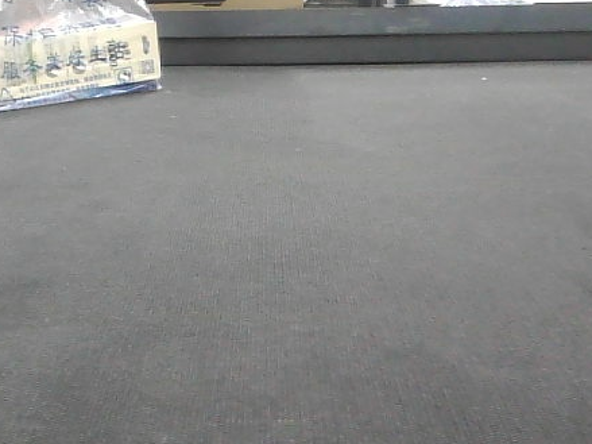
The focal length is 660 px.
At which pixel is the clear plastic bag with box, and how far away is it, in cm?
(34, 30), 76.7 cm
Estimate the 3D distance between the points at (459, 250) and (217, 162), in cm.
24.8
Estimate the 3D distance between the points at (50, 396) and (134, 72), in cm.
61.2
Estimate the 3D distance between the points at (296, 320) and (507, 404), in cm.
11.3
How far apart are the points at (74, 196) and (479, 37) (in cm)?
69.8
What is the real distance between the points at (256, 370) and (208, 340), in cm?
3.5
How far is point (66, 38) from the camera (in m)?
0.787
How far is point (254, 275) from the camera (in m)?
0.397
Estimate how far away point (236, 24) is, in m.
0.974
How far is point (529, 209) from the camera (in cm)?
48.9
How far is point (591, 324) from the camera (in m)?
0.345
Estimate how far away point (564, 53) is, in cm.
95.6
